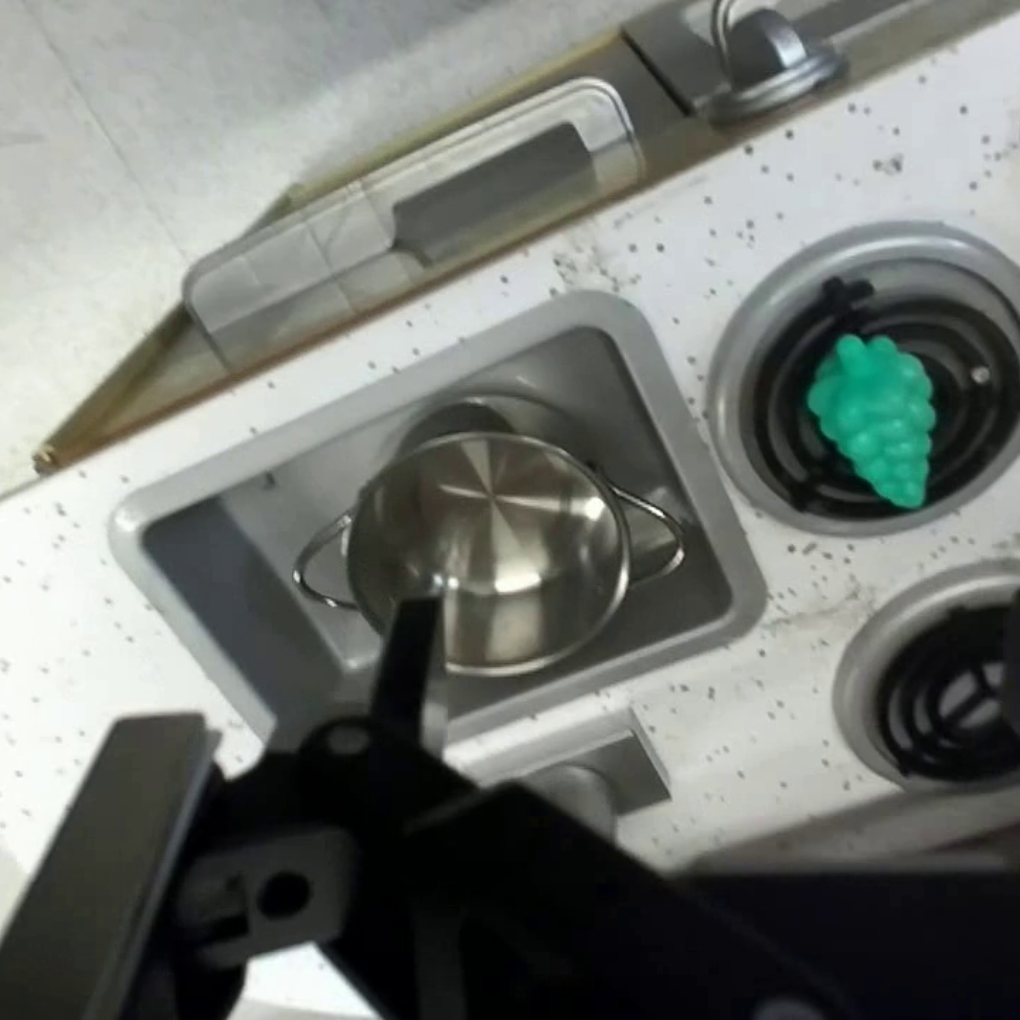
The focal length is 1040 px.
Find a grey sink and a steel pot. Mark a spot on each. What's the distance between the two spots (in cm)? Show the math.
Grey sink: pixel (740, 595), depth ≈ 47.2 cm
Steel pot: pixel (493, 544), depth ≈ 50.9 cm
Offset across the image ≈ 11.6 cm
Depth offset = 50.9 − 47.2 = 3.7 cm
Distance = √(offset across the image² + depth offset²) = √(11.6² + 3.7²) = 12.2 cm
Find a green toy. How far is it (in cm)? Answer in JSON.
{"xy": [880, 418], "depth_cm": 37.2}
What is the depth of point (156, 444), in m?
0.433
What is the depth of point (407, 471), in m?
0.478
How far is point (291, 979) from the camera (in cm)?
62.1
